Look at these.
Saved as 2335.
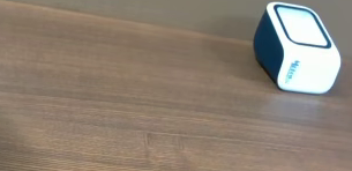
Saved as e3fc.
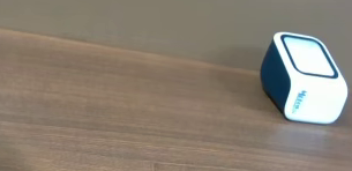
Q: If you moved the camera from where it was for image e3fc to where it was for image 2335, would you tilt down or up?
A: Down
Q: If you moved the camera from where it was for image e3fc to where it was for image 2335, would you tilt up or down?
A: Down
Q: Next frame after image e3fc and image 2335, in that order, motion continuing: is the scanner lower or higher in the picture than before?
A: Higher
